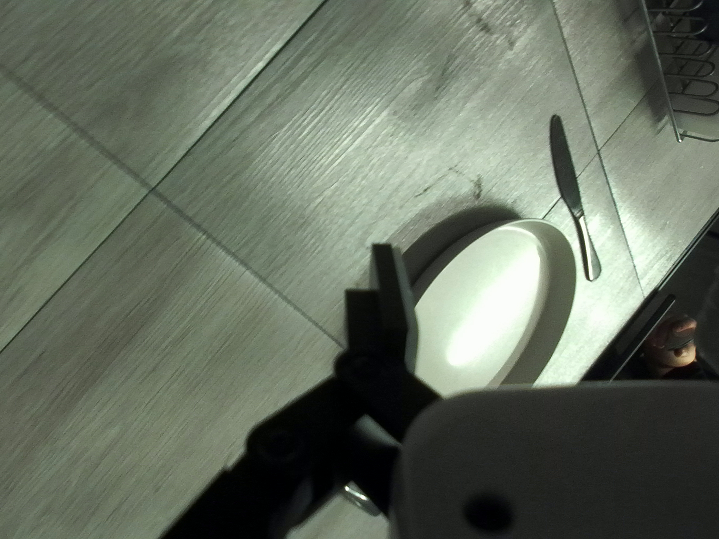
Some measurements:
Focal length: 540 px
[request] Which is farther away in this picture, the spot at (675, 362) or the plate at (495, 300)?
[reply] spot at (675, 362)
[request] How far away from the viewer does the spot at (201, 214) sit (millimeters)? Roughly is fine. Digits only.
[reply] 325
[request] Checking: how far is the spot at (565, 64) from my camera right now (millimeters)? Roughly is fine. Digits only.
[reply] 476
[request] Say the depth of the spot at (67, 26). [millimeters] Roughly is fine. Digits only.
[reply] 248
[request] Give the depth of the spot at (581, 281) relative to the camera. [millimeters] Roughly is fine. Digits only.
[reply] 645
